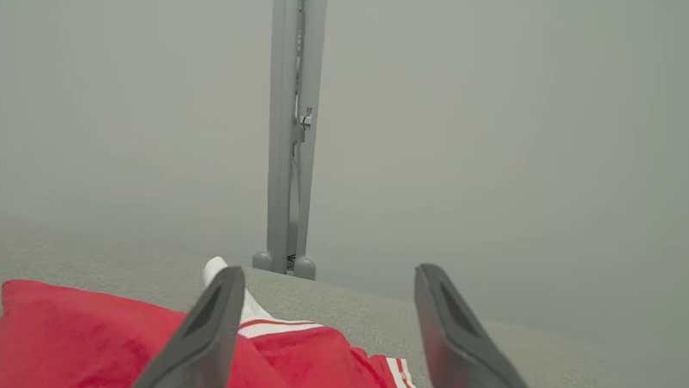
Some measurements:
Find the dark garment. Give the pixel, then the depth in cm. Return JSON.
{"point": null, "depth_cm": null}
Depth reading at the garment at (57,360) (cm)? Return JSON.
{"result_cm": 24.6}
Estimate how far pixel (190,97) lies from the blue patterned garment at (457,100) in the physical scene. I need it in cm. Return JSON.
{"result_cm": null}
